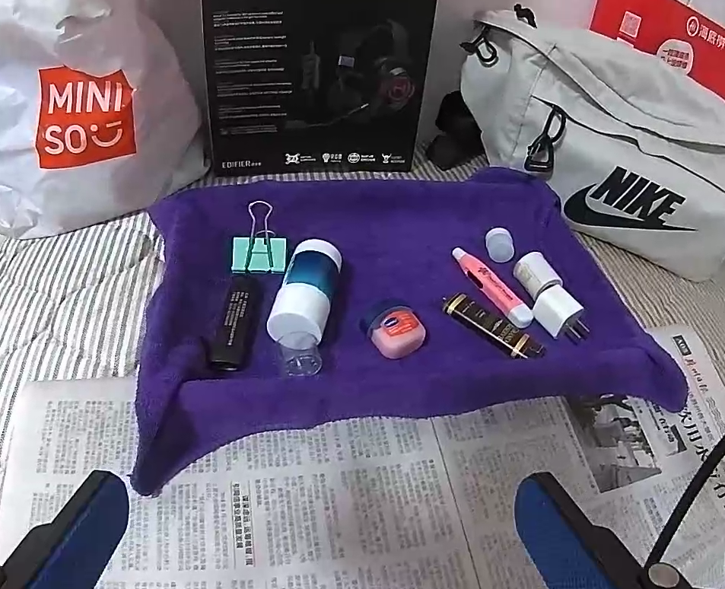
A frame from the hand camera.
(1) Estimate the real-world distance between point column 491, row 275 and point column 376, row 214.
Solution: 11.5 centimetres
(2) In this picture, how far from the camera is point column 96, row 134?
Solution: 31.2 centimetres
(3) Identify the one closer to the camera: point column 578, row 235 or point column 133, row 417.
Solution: point column 133, row 417
